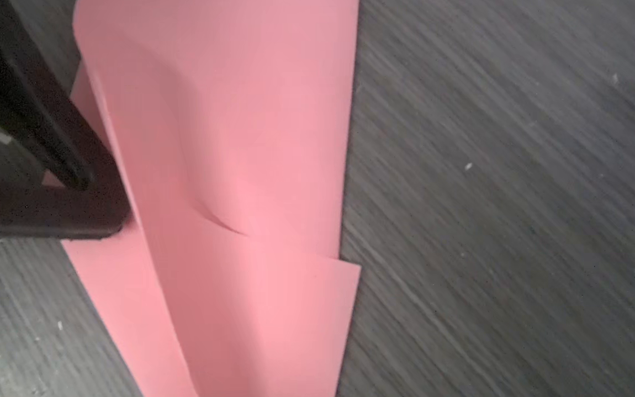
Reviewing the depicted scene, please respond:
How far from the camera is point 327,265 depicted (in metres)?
0.114

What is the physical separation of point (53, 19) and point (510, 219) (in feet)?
0.562

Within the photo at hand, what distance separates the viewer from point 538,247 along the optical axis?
12.8 cm

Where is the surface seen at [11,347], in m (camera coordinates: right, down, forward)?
(-0.088, 0.040, 0.090)

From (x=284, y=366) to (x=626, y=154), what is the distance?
0.420 feet

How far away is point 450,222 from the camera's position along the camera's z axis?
12.6 cm

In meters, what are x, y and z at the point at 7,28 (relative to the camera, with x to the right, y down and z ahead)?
(-0.070, -0.036, 0.075)

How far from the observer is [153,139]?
0.117 meters

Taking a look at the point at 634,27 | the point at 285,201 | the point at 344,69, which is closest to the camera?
the point at 285,201

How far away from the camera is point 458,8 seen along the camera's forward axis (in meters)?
0.155

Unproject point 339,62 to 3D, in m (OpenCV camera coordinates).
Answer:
(0.006, -0.044, 0.140)

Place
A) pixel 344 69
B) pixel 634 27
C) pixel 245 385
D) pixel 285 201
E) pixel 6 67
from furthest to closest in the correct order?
1. pixel 634 27
2. pixel 344 69
3. pixel 285 201
4. pixel 245 385
5. pixel 6 67

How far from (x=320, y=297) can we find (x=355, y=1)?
0.340 ft

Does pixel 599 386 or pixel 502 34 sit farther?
pixel 502 34

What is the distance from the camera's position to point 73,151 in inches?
3.55

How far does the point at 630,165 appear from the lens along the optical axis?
14.3cm

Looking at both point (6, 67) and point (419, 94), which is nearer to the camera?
point (6, 67)

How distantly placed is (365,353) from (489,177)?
67 millimetres

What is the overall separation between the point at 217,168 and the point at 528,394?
0.109 metres

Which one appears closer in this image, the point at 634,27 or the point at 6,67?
the point at 6,67

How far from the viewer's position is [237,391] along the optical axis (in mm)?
97

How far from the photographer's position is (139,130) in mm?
117

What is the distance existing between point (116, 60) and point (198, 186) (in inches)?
2.18
